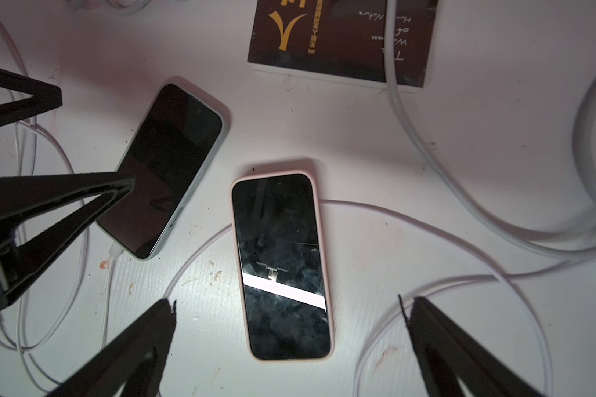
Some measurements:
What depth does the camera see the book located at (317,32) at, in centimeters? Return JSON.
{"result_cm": 20.5}
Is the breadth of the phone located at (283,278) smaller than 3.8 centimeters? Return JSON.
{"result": false}
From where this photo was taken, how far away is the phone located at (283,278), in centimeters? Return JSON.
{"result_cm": 20.8}
